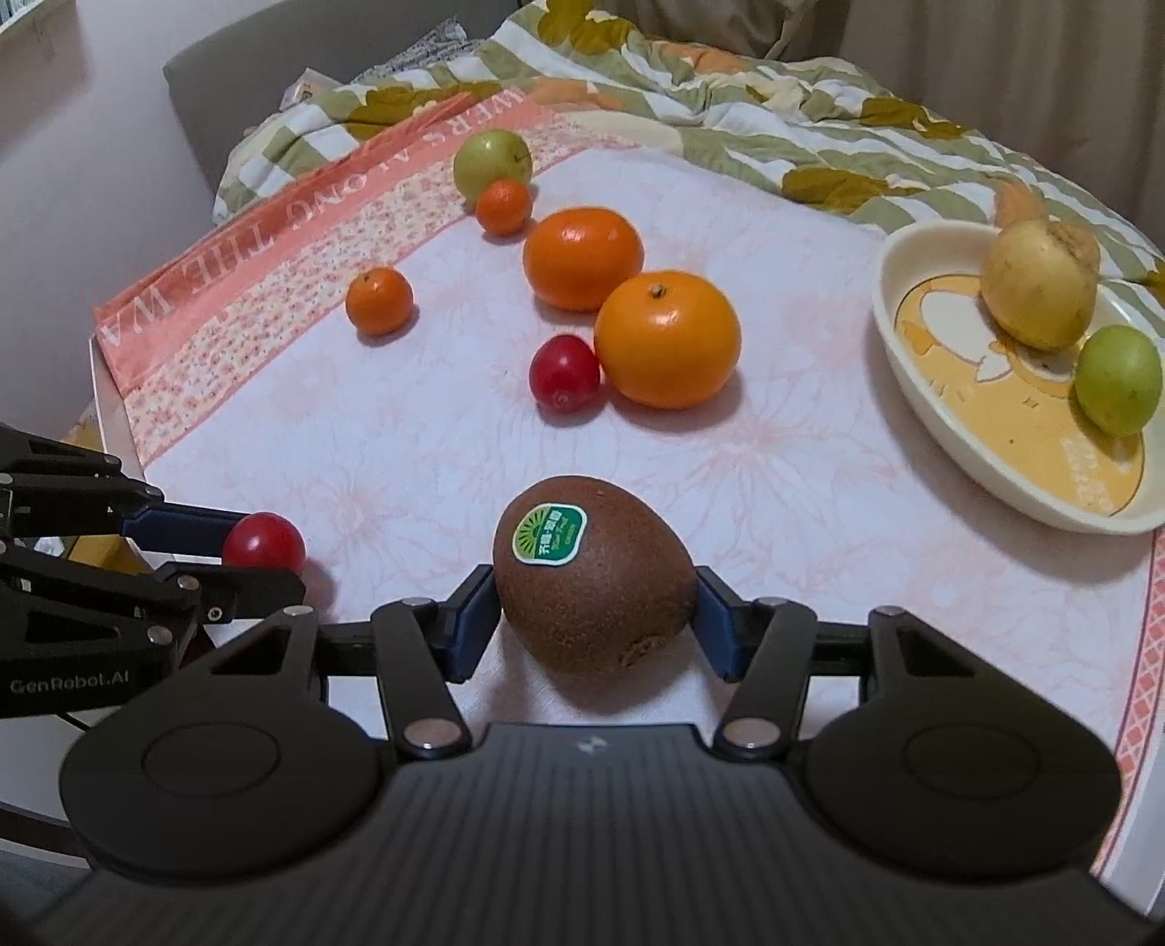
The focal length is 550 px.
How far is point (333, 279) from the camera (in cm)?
32.3
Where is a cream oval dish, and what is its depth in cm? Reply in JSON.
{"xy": [940, 408], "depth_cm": 16.8}
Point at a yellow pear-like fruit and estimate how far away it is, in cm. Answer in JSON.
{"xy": [1038, 288], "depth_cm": 18.7}
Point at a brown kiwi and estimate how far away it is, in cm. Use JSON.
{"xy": [594, 575], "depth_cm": 11.9}
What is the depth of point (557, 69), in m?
0.928
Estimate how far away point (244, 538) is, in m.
0.157
